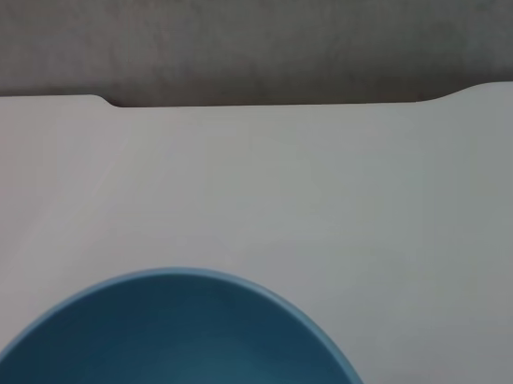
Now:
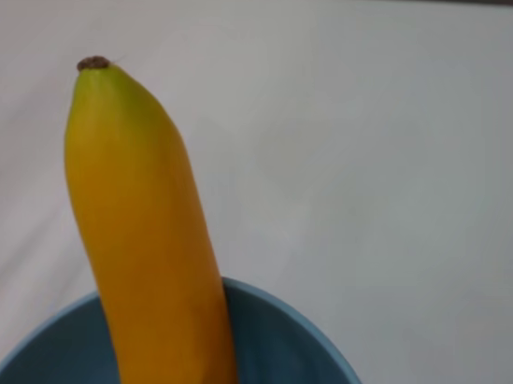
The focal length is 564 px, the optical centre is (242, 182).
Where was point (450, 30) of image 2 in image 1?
[257, 126]
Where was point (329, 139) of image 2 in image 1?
[163, 214]
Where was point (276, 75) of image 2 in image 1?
[129, 170]
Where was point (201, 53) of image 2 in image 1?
[74, 159]
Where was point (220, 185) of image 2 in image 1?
[75, 259]
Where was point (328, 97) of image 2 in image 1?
[166, 183]
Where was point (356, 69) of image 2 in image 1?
[189, 160]
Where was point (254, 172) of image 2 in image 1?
[103, 245]
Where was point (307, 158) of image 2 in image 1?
[145, 230]
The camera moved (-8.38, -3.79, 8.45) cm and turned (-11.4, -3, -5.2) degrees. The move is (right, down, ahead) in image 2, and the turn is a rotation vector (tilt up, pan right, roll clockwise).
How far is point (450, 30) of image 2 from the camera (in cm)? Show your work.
In image 1: (257, 126)
Lens distortion: small
With the camera's turn undone = (257, 126) rotated by (11.4, 3, 5.2) degrees = (298, 12)
Shift in x = 298 - 450 = -152 px
Pixels from centre = 298 - 242 = 56 px
Depth = (focal length · move right - pixels from centre · move ahead) / shift = (564 · (-8.38) - 56 · 8.45) / (-152) = (-4726.32 - 473.2) / (-152) = -5199.52 / (-152) = 34.2 cm
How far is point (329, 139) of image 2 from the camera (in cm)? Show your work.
In image 1: (163, 214)
Lens distortion: small
With the camera's turn undone = (163, 214) rotated by (11.4, 3, 5.2) degrees = (195, 95)
Shift in x = 195 - 329 = -134 px
Pixels from centre = 195 - 242 = -47 px
Depth = (focal length · move right - pixels from centre · move ahead) / shift = (564 · (-8.38) - (-47) · 8.45) / (-134) = (-4726.32 - (-397.15)) / (-134) = -4329.17 / (-134) = 32.3 cm
